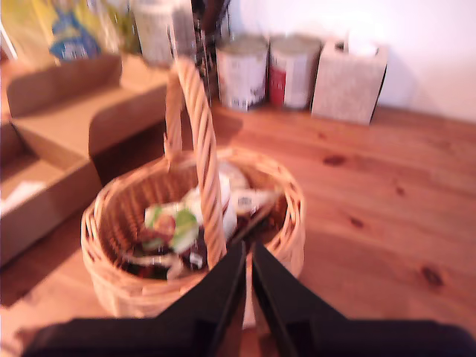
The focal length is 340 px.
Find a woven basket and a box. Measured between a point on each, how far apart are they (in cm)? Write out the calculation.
Woven basket: pixel (111, 222), depth ≈ 34.8 cm
Box: pixel (349, 82), depth ≈ 59.1 cm
Difference across the image ≈ 38.8 cm
Depth difference = 59.1 - 34.8 = 24.3 cm
Total distance = sqrt(difference across the image^2 + depth difference^2) = sqrt(38.8^2 + 24.3^2) = 45.8 cm
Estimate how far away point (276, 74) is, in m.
0.644
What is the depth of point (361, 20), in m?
0.602
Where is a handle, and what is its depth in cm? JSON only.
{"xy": [184, 77], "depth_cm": 22.8}
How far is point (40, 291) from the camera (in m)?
0.397
